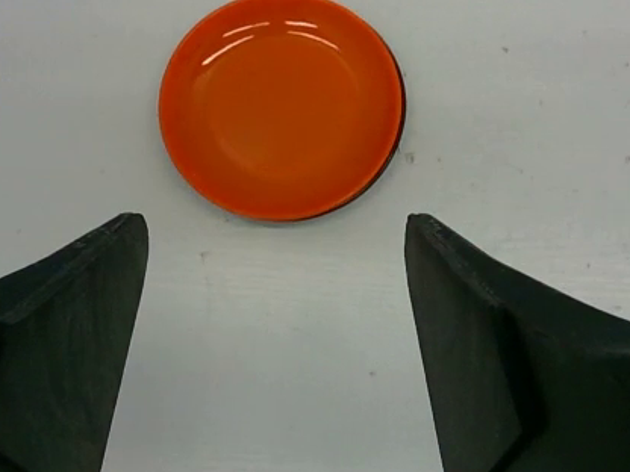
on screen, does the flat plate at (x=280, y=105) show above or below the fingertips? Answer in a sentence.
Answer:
The flat plate at (x=280, y=105) appears above the fingertips in the picture.
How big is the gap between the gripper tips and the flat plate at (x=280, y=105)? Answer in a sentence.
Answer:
From the fingertips, the distance to the flat plate comes to 235 mm.
